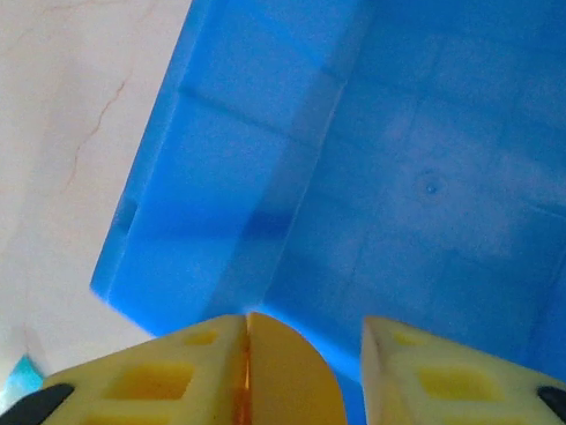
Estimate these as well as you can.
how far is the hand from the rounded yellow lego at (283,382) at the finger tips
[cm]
about 1.2 cm
